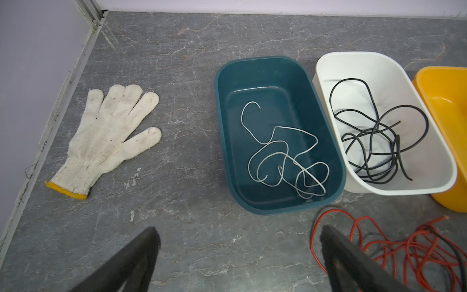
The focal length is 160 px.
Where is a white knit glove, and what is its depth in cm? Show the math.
Position in the image: (99, 149)
Edges: (92, 185), (138, 85)
Span in the image = sqrt((138 - 92)^2 + (185 - 85)^2) = 110 px
Real span: about 19.2 cm
Distance = focal length * real span / span in the image = 160 * 19.2 / 110 = 27.9 cm
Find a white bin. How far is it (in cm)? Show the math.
Position in the image: (428, 161)
Edges: (363, 51), (406, 194)
Span in the image = sqrt((406 - 363)^2 + (194 - 51)^2) = 149 px
Real span: about 24.6 cm
Distance = focal length * real span / span in the image = 160 * 24.6 / 149 = 26.4 cm
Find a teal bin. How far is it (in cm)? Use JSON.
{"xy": [271, 81], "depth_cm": 33.6}
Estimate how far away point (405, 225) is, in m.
0.260
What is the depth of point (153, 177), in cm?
27.6
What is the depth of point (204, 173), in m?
0.280
